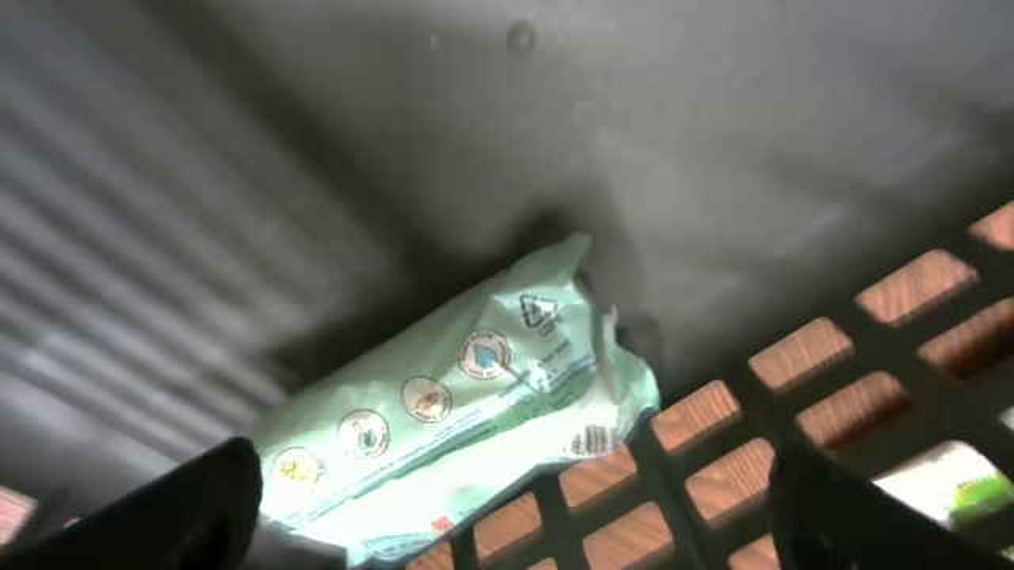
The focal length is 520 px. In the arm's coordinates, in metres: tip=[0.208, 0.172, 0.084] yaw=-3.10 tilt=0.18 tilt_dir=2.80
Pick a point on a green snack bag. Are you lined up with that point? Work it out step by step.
Green snack bag: pixel (504, 390)
Going straight down, the gripper lands at: (481, 350)
Gap right in the picture ≈ 0.005 m
Gap up in the picture ≈ -0.009 m
Picture right, in the arm's axes = (cos(yaw), sin(yaw)) = (cos(-3.10), sin(-3.10)) = (-0.999, -0.042)
Picture up, in the arm's axes = (-sin(yaw), cos(yaw)) = (0.042, -0.999)
Move = gap right * picture right + gap up * picture up = 0.005 * (-0.999, -0.042) + (-0.009) * (0.042, -0.999) = (-0.005, 0.009) m
New position = tip + move = (0.208, 0.172) + (-0.005, 0.009) = (0.203, 0.181) m
Distance to move = sqrt((-0.005)^2 + 0.009^2) = 0.010 m
Lined up (within 0.02 m)? 0.010 < 0.02, so yes
